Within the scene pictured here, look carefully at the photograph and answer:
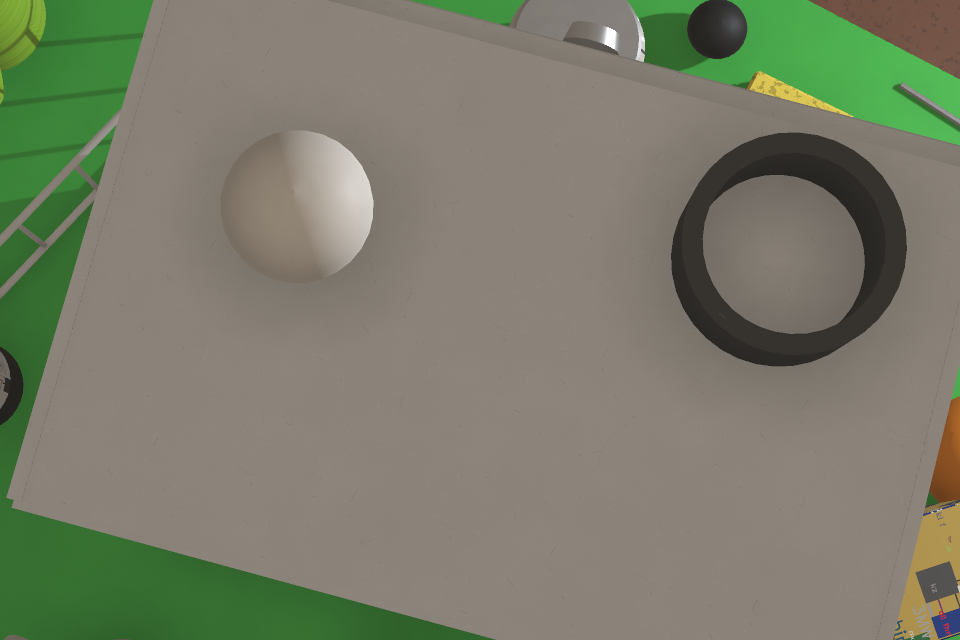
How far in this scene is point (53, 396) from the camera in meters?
0.92

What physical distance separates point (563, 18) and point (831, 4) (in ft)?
3.37

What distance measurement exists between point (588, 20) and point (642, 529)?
1.610 ft

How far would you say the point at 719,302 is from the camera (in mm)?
879

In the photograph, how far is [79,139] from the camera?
1424 mm

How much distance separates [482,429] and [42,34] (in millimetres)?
636

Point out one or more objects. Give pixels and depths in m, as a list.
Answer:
- ball [297,206]: 0.868 m

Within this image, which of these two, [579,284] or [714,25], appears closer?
[579,284]

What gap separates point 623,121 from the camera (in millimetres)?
938

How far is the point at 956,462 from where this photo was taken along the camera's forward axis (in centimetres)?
133.1

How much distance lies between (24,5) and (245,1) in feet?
1.54

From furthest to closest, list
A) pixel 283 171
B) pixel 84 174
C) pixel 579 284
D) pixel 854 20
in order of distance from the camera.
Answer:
pixel 854 20
pixel 84 174
pixel 579 284
pixel 283 171

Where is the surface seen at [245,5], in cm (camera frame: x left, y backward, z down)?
(10.4, -94.4, -13.9)

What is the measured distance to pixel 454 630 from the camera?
54.52 inches

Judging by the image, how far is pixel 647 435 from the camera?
0.92m

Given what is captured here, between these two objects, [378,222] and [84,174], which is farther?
[84,174]

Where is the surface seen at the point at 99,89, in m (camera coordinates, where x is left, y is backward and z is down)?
(0.255, -1.428, -0.155)

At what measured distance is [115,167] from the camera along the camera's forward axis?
93.4 centimetres
